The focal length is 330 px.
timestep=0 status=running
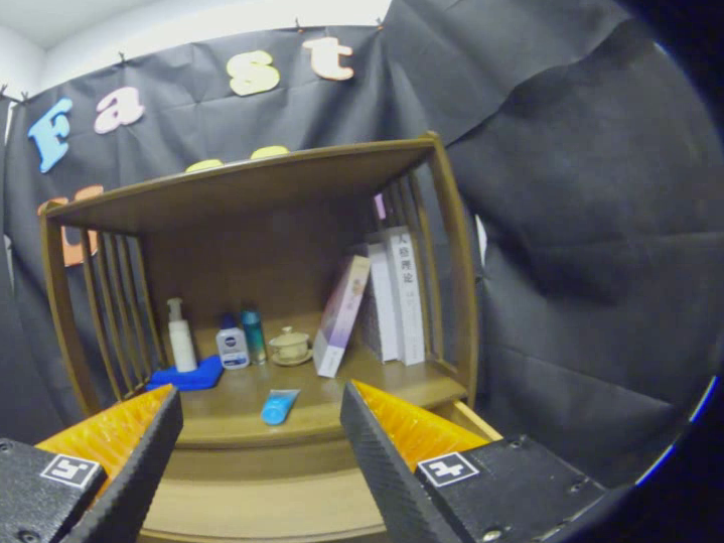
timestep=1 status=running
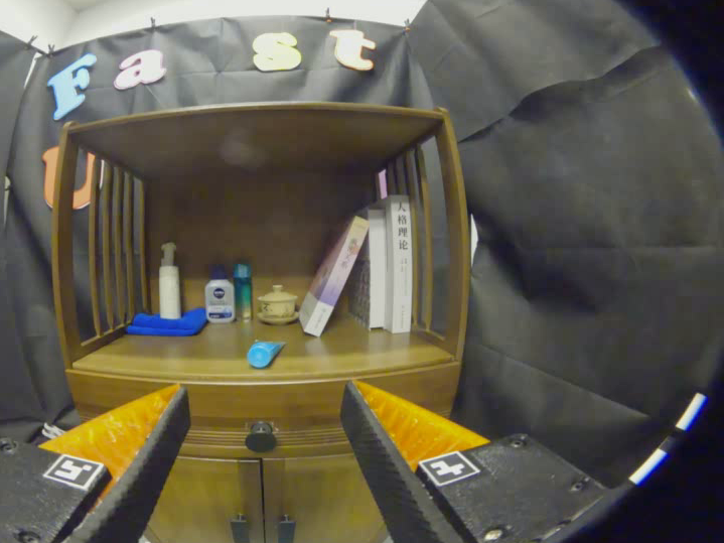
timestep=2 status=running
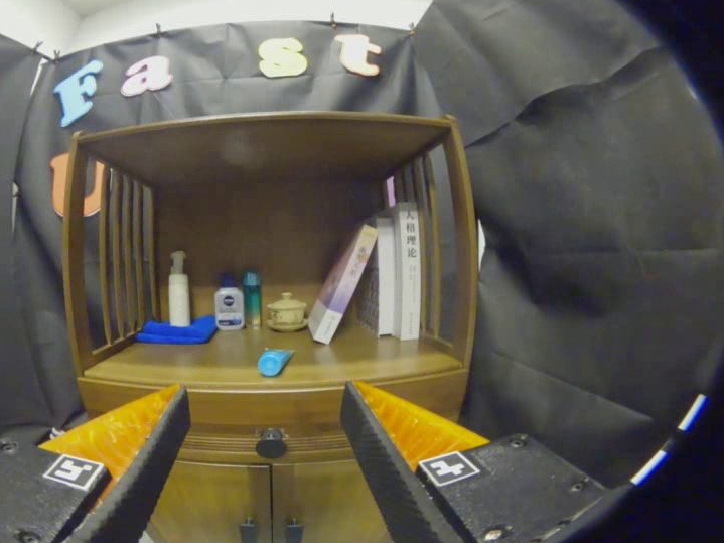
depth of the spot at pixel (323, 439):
362 millimeters.
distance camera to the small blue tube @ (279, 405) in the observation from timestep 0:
395 millimeters.
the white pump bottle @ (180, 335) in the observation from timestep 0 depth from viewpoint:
584 millimeters.
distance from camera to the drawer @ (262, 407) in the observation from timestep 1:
342 millimeters.
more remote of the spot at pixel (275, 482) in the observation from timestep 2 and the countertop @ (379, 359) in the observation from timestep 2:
The countertop @ (379, 359) in the observation from timestep 2.
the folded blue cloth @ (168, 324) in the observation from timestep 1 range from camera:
496 millimeters.
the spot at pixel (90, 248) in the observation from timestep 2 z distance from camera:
780 millimeters.
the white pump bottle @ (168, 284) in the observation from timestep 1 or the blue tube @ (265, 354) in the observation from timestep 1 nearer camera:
The blue tube.
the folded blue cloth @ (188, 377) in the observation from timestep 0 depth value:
503 millimeters.
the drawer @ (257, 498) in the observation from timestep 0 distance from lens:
317 millimeters.
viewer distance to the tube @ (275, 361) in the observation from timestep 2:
394 millimeters.
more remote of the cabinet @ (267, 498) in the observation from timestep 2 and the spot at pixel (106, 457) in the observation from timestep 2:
The cabinet @ (267, 498) in the observation from timestep 2.
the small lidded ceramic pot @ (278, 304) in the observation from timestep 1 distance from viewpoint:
607 millimeters.
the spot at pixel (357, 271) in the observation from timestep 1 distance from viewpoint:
625 millimeters.
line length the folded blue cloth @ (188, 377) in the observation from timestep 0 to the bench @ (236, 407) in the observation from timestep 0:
146 millimeters.
